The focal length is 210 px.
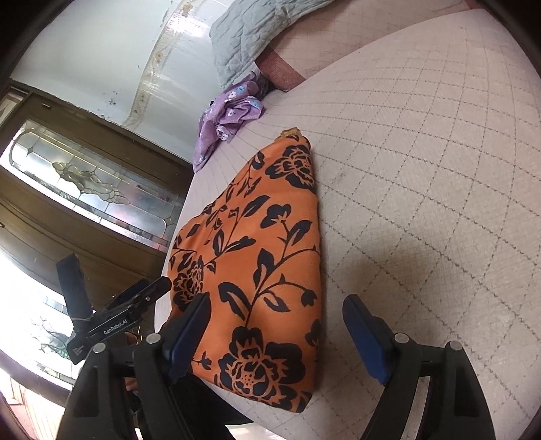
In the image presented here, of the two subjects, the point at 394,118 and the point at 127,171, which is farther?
the point at 127,171

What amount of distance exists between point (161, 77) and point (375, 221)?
119.7 centimetres

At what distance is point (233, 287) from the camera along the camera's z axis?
0.566 feet

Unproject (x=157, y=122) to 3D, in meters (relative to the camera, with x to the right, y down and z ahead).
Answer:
(-0.735, -0.717, 1.007)

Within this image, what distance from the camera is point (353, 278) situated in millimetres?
157

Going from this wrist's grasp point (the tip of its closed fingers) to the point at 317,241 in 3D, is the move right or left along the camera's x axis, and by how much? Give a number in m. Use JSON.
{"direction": "right", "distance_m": 0.035}

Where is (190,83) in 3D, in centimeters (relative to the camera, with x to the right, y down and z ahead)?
(-42.7, -77.4, 77.6)

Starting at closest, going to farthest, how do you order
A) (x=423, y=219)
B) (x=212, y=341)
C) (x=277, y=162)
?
(x=423, y=219) → (x=212, y=341) → (x=277, y=162)

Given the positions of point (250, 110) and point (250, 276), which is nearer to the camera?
point (250, 276)

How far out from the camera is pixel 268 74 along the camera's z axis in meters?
0.505

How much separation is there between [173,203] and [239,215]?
3.480 feet

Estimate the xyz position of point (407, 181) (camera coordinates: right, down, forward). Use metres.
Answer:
(0.118, -0.049, 0.152)

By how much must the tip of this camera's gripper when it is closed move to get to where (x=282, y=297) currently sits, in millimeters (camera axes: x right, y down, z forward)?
(4, 7, 16)

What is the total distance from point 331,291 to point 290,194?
3.77 inches

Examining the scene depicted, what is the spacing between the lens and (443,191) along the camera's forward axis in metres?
0.123

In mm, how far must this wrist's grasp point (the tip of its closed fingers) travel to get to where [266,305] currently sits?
23

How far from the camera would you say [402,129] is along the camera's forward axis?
17.3 centimetres

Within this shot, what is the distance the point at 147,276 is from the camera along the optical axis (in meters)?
0.905

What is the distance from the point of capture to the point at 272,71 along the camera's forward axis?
484mm

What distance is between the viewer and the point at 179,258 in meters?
0.271

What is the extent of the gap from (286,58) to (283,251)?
1.924 ft

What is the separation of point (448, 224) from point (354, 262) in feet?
0.278

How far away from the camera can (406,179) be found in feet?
0.504

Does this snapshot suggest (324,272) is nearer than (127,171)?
Yes

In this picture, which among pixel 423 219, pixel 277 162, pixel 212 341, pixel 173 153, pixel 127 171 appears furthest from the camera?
pixel 173 153

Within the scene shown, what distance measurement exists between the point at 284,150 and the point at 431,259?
0.194 meters

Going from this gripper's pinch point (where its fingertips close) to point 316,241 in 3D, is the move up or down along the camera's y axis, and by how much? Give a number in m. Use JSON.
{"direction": "up", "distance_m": 0.032}
